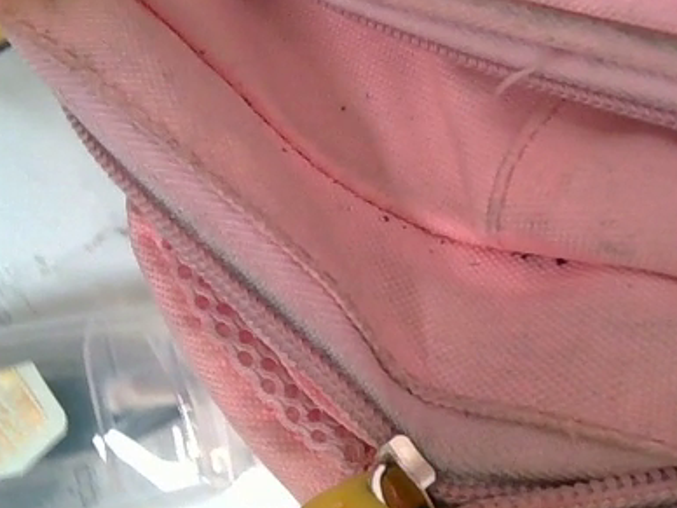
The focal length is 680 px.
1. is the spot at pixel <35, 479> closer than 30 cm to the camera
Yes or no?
yes
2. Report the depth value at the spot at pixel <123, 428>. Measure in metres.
0.149 m
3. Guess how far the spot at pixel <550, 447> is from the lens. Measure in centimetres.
7.6 cm
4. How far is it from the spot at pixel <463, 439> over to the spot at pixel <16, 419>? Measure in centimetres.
10.8 cm
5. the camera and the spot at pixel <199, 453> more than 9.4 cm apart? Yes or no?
yes
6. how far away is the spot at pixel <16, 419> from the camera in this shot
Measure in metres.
0.149 m
